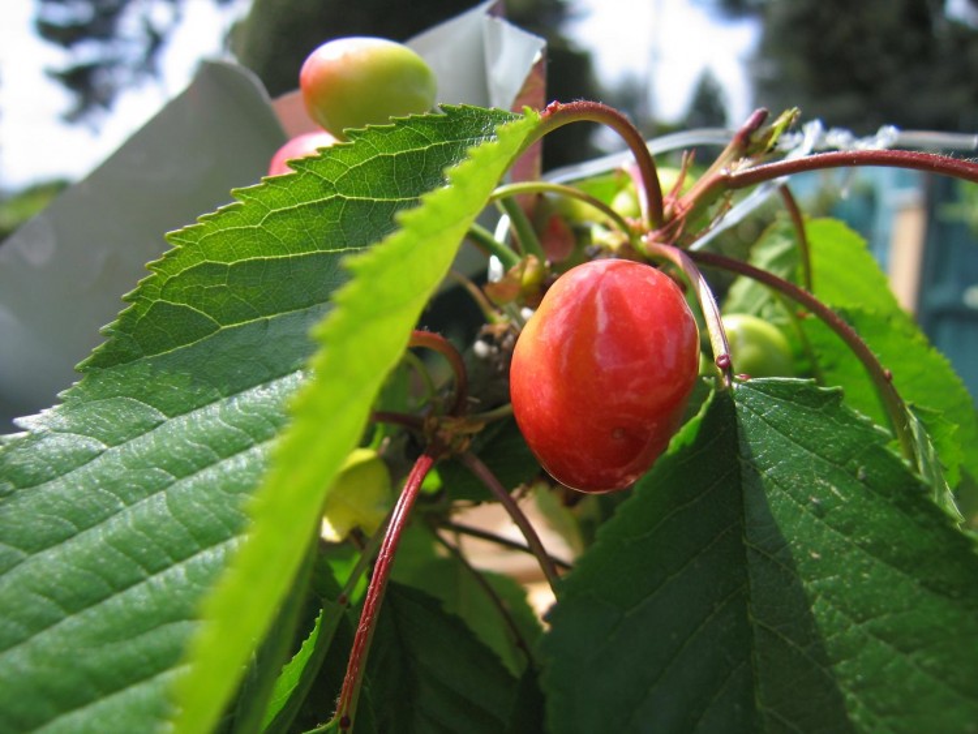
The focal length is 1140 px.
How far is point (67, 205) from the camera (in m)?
0.16
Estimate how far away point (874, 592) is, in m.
0.10
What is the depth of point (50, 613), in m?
0.10
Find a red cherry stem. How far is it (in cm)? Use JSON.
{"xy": [844, 333], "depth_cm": 12.2}
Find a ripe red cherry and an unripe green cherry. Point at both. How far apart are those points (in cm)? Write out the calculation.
Ripe red cherry: pixel (604, 372), depth ≈ 10.2 cm
Unripe green cherry: pixel (364, 82), depth ≈ 13.6 cm
Gap in the image plane ≈ 4.2 cm
Depth gap = 13.6 − 10.2 = 3.4 cm
Distance = √(gap in the image plane² + depth gap²) = √(4.2² + 3.4²) = 5.4 cm
